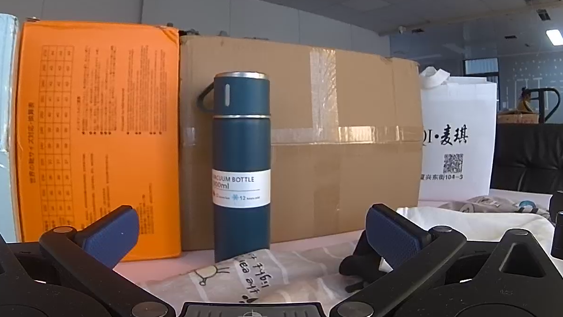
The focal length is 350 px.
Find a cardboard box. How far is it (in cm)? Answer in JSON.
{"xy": [345, 111], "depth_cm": 50.6}
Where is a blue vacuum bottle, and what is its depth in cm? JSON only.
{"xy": [241, 175], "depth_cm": 36.4}
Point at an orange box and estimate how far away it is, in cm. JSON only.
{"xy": [97, 137], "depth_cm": 37.0}
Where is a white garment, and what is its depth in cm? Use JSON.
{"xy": [478, 226], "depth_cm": 36.3}
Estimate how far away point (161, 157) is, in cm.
40.0
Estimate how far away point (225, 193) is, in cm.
36.8
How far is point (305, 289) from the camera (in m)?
0.274
